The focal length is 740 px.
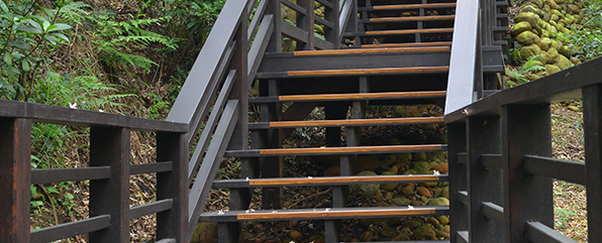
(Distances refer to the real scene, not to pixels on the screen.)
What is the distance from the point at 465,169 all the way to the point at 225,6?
1868 millimetres

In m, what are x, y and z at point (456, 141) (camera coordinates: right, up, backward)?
(0.77, -0.10, -3.61)

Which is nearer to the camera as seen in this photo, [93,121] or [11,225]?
[11,225]

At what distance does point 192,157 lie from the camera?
4151 millimetres

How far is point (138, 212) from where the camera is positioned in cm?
332

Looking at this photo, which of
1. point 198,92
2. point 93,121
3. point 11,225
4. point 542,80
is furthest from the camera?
point 198,92

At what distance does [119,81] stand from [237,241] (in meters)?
1.79

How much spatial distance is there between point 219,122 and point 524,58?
16.8 ft

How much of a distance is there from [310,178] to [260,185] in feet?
1.00

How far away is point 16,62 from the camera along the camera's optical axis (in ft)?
11.9

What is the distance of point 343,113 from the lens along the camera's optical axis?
19.8 feet

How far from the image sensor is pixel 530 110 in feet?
6.84

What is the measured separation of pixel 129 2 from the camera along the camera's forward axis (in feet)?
19.6

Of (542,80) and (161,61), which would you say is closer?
(542,80)

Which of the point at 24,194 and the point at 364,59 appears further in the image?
the point at 364,59

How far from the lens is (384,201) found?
4.89 metres

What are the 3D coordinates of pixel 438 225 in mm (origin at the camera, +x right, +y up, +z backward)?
(832, -624, -4391)

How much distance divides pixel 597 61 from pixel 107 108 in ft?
14.0

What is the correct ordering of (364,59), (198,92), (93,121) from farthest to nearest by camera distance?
(364,59)
(198,92)
(93,121)

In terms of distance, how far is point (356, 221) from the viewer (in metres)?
4.84

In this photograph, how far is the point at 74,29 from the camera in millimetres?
5024

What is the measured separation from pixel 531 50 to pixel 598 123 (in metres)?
7.76

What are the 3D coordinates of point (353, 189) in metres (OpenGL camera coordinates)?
(0.38, -0.48, -5.27)
